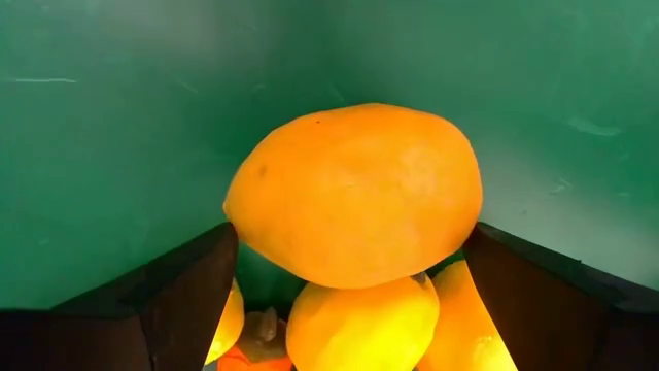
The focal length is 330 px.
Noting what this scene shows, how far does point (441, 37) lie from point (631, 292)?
0.289 ft

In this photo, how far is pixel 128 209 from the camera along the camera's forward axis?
0.409 feet

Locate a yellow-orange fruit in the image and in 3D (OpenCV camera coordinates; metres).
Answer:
[354,196], at (0.007, 0.003, 0.085)

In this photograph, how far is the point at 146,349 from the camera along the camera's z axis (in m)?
0.061

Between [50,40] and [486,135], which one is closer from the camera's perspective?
[50,40]

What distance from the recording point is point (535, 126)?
0.128 metres

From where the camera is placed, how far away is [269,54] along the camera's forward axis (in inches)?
4.30

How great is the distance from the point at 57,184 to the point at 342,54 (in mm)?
111

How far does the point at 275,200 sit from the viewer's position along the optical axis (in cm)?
9.1

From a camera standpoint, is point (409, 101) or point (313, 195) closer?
point (313, 195)

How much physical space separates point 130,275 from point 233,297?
0.058m

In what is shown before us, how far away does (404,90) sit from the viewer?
118 mm

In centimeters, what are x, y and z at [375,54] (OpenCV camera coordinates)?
(1.6, -4.4, 11.2)

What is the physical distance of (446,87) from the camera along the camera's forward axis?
4.67 inches

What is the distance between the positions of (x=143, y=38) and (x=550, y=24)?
0.445 ft

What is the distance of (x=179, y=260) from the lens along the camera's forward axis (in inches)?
3.03

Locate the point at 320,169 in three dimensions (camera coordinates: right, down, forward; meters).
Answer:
(-0.002, -0.004, 0.086)

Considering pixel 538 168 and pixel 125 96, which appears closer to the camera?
pixel 125 96
